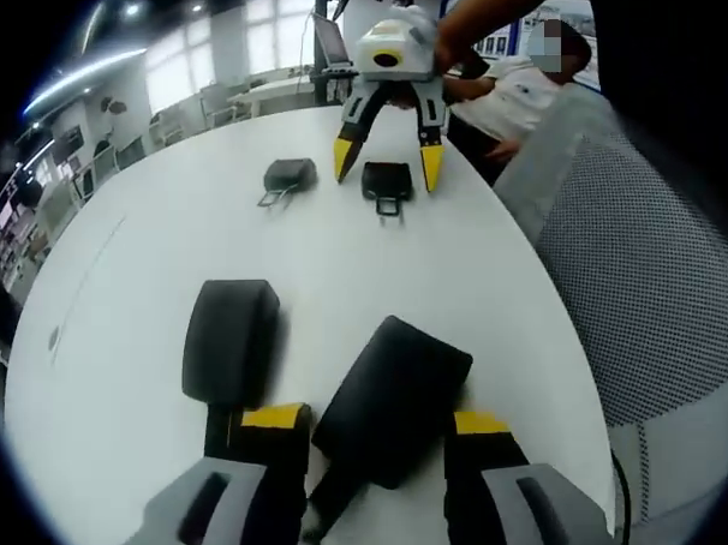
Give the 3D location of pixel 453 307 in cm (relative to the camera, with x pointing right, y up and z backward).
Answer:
(6.0, -2.3, -16.1)

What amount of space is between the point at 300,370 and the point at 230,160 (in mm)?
386

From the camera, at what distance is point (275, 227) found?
221 millimetres

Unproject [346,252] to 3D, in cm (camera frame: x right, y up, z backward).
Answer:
(-1.3, 1.5, -19.6)

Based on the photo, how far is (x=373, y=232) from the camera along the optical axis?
8.35 inches

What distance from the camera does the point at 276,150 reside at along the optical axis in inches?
14.31

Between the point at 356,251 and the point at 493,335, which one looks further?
the point at 356,251

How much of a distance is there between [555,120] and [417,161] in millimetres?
192

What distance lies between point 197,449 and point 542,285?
10.69 inches

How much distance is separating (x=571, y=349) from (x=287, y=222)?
10.18 inches

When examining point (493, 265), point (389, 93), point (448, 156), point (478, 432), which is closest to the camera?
point (478, 432)

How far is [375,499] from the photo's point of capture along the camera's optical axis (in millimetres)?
85

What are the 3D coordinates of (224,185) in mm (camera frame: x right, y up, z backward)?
(-189, 120, -292)

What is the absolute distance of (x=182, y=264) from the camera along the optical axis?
194 mm

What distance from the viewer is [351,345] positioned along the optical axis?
144 mm

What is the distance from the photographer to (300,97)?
5.952ft

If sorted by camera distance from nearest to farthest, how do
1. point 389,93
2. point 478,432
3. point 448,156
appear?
1. point 478,432
2. point 389,93
3. point 448,156

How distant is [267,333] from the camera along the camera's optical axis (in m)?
0.136

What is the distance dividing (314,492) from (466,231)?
0.225m

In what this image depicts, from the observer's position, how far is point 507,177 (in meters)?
0.257

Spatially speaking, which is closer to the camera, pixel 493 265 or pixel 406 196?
pixel 493 265

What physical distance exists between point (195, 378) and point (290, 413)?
0.062 metres

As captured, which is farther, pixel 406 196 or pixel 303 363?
pixel 406 196
